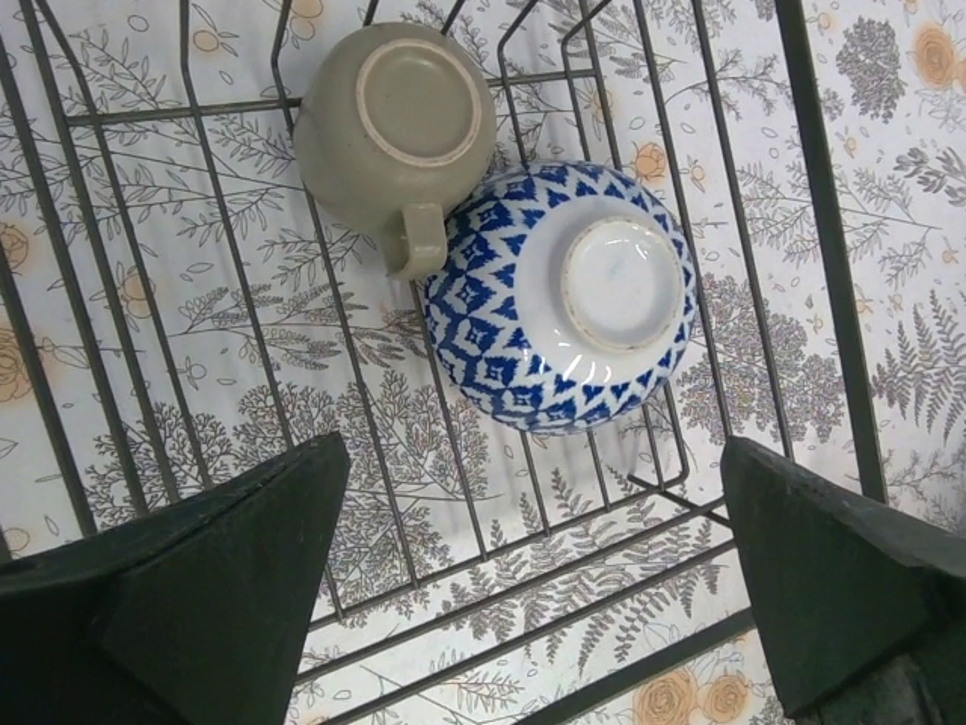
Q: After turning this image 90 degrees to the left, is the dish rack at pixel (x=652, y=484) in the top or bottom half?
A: top
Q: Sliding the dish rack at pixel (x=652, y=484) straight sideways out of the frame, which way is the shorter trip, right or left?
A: right
